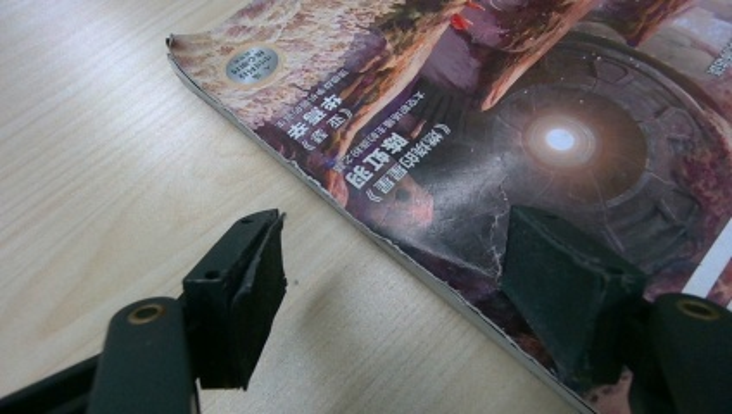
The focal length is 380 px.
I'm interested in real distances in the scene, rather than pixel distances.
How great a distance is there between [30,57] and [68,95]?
55 millimetres

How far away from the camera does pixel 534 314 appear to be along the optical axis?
0.081m

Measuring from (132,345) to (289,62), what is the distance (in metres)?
0.137

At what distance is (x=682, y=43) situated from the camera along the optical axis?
0.440 feet

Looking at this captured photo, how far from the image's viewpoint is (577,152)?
0.120 meters

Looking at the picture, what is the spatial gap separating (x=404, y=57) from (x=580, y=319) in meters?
0.122

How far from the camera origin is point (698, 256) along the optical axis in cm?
9.9

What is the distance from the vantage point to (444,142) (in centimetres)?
13.1

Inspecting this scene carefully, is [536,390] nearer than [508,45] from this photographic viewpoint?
Yes

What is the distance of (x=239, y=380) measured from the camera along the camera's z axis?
0.069 metres

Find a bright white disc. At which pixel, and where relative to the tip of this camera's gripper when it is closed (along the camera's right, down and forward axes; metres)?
[560,138], offset (0.055, -0.030, 0.010)

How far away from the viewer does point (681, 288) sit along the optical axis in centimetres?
9.6

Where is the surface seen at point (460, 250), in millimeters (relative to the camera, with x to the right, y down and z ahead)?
(28, 13, 111)

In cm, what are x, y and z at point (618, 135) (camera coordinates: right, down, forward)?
(8.2, -2.3, 12.1)

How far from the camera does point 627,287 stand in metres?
0.061

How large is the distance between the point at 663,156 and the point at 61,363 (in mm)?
204

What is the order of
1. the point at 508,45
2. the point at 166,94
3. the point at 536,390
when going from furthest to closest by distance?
the point at 166,94, the point at 508,45, the point at 536,390

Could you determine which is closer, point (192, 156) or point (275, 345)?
point (275, 345)
